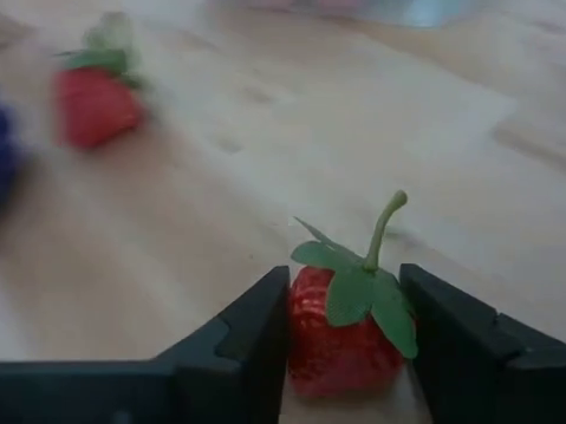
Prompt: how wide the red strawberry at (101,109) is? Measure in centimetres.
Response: About 2.9 cm

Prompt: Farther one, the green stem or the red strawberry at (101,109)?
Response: The red strawberry

